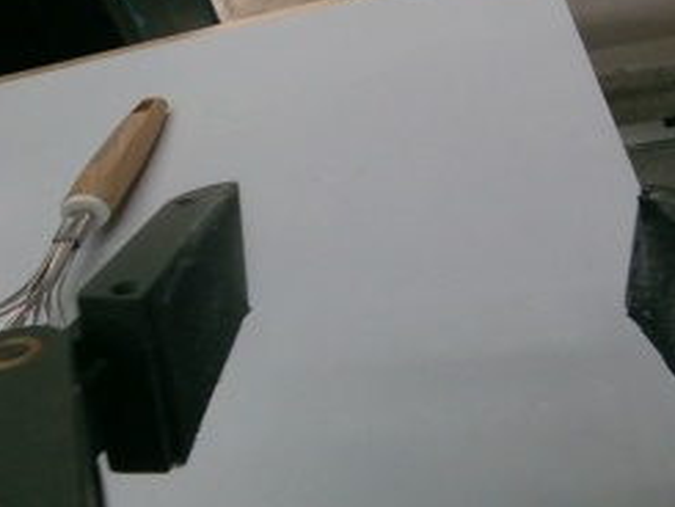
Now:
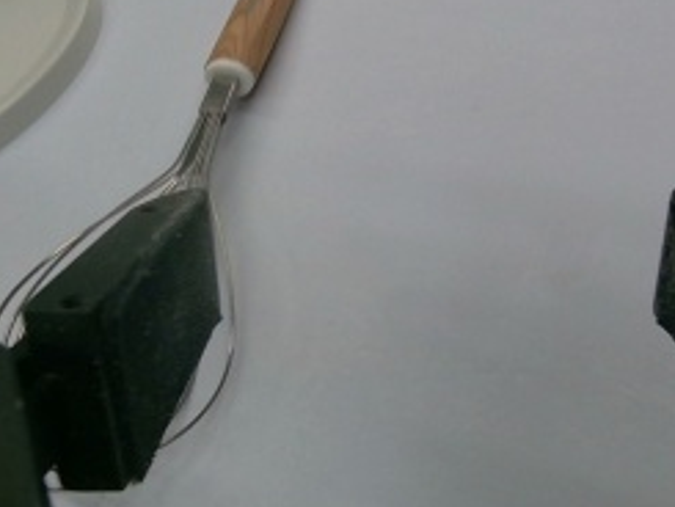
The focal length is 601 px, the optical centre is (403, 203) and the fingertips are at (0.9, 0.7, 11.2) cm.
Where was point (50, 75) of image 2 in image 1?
out of view
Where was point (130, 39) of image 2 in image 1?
[4, 217]
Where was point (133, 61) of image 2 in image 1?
[5, 233]
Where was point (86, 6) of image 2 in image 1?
out of view
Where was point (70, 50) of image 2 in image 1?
out of view
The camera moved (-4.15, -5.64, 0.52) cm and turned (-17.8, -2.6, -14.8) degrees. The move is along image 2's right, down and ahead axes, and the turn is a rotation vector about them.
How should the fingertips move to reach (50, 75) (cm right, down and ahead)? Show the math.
Same point in image 1: out of view, so can't triangulate
Estimated depth ≈ 26.0 cm
Right of the camera = (x - centre x) * depth / focal length = (50 - 403) * 26.0 / 601 = -15.3 cm
Down from the camera = (y - centre y) * depth / focal length = (75 - 203) * 26.0 / 601 = -5.5 cm
From the fingertips = (right, down, depth) - fingertips = (-15.3, -5.5, 26.0) - (0.9, 0.7, 11.2) = (-16.2, -6.2, 14.8) cm
Between the fingers? no
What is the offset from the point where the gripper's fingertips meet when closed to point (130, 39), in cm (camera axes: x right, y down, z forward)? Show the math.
Same point in image 1: (4, 217)
Lens distortion: small
With the camera's turn undone = (4, 217) rotated by (17.8, 2.6, 14.8) degrees = (51, -76)
Disparity in y = -76 - 39 = -115 px
Pixels from centre = -76 - 203 = -279 px
Depth = (focal length * move down - pixels from centre * move ahead) / disparity = (601 * (-5.64) - (-279) * 0.52) / (-115) = (-3389.64 - (-145.08)) / (-115) = -3244.56 / (-115) = 28.2 cm
Right of the camera = (x - centre x) * depth / focal length = (130 - 403) * 28.2 / 601 = -12.8 cm
Down from the camera = (y - centre y) * depth / focal length = (39 - 203) * 28.2 / 601 = -7.7 cm
From the fingertips = (right, down, depth) - fingertips = (-12.8, -7.7, 28.2) - (0.9, 0.7, 11.2) = (-13.7, -8.4, 17.0) cm
Between the fingers? no
